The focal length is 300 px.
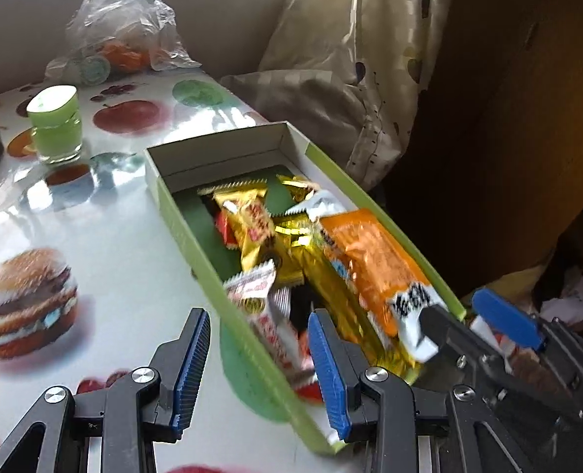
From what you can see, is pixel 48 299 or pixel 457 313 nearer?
pixel 48 299

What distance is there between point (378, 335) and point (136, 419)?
14.3 centimetres

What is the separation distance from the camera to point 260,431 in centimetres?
14.6

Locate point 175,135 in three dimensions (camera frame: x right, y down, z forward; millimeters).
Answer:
(-121, -109, 293)

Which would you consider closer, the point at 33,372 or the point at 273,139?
the point at 33,372

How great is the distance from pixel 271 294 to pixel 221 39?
0.611 metres

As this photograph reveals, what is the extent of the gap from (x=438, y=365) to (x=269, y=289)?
14.9 centimetres

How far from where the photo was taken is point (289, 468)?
136mm

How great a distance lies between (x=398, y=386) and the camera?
0.238 feet

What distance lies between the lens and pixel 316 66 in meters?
0.596

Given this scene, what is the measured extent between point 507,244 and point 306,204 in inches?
30.84

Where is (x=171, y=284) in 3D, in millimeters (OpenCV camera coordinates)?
(-79, 32, 188)

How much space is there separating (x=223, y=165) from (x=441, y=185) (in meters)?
0.776

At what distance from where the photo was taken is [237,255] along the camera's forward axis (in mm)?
215

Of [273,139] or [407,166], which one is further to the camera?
[407,166]

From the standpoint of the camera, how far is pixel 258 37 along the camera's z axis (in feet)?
1.937

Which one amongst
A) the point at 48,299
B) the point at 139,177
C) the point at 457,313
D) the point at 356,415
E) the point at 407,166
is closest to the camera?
the point at 356,415

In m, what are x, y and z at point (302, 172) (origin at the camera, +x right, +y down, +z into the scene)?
(0.012, -0.063, 0.296)

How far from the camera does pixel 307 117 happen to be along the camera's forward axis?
57.7cm

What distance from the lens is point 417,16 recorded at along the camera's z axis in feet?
1.449

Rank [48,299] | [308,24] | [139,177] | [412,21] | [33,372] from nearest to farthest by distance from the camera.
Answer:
[33,372] → [48,299] → [139,177] → [412,21] → [308,24]

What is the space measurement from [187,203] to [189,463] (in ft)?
0.619

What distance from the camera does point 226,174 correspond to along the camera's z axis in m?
0.265
